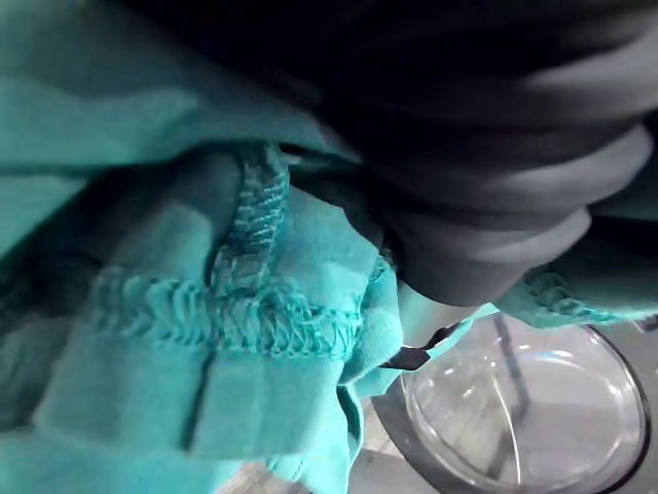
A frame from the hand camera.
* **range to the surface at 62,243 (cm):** 6
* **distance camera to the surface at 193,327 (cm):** 6
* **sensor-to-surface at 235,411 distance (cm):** 6
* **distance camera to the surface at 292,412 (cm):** 7
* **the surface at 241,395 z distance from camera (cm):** 6
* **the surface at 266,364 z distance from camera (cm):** 6
